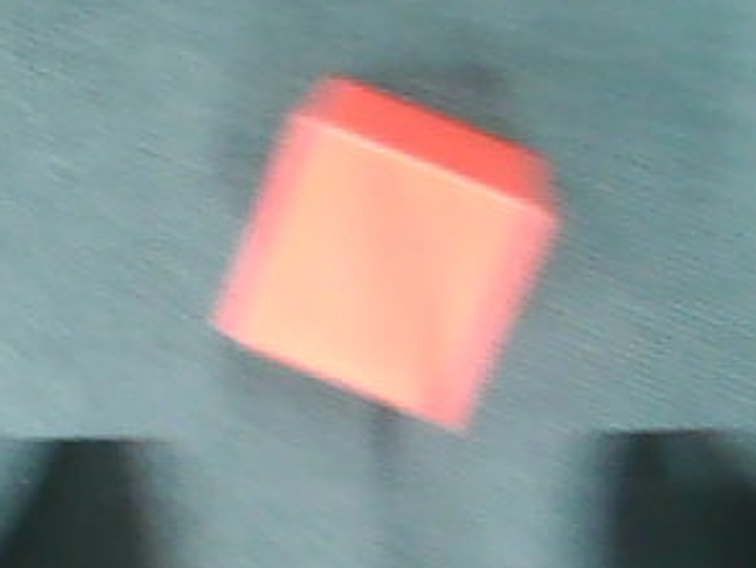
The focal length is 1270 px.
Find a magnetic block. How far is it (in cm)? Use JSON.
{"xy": [399, 235], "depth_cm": 17.8}
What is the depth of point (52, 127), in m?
0.211
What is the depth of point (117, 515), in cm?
10.6
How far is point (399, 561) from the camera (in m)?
0.227
